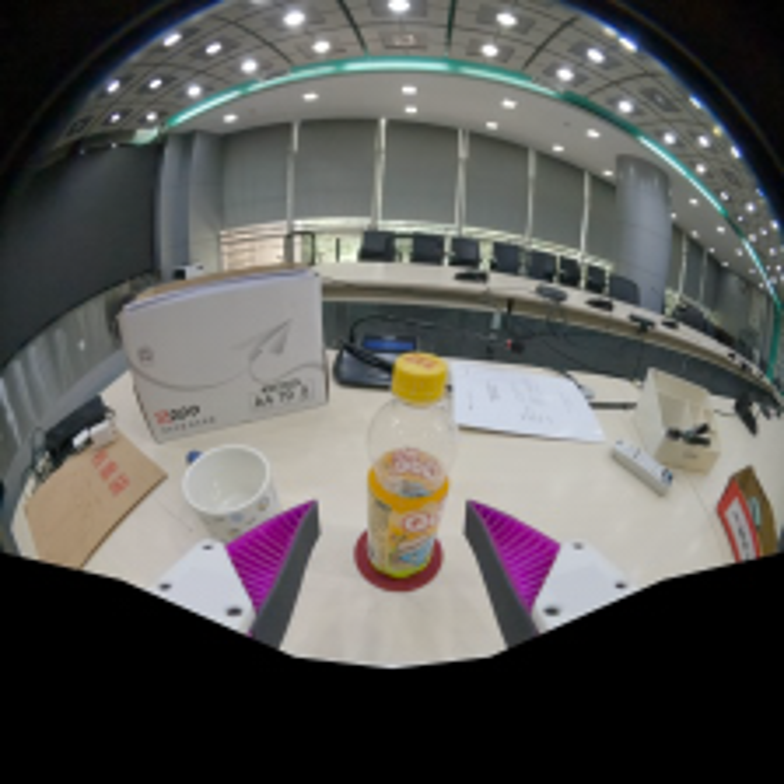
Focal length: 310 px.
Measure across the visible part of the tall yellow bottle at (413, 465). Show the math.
Actual span ≈ 4.9 cm
Endpoints: (372, 465), (449, 465)
Span in pixels = 449 − 372 = 77 px
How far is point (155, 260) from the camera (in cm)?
292.8
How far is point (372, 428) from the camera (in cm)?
19.0
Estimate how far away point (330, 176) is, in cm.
393.4
